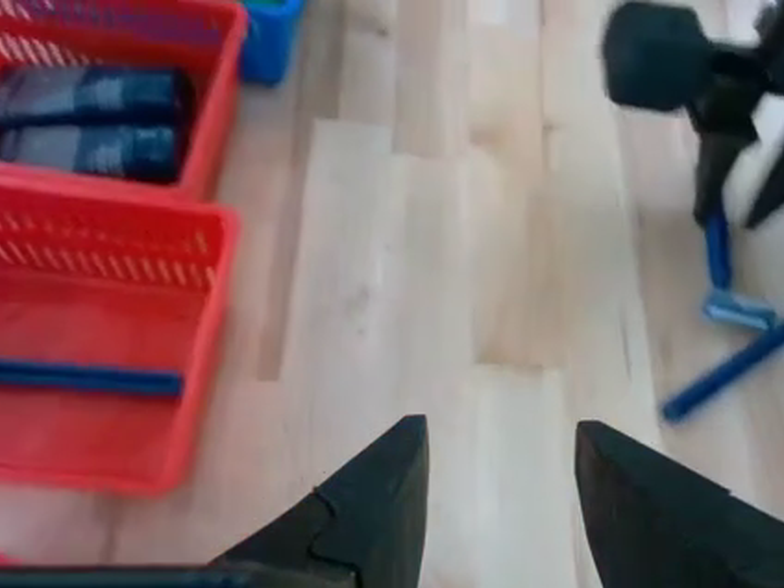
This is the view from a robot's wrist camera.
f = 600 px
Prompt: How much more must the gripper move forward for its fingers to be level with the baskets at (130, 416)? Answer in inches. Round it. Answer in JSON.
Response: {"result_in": 5}

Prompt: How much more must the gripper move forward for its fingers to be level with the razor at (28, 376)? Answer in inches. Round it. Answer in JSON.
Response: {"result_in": 5}

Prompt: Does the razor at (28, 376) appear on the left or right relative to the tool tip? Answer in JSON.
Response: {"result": "left"}

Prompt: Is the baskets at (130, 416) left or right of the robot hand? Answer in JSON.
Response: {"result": "left"}

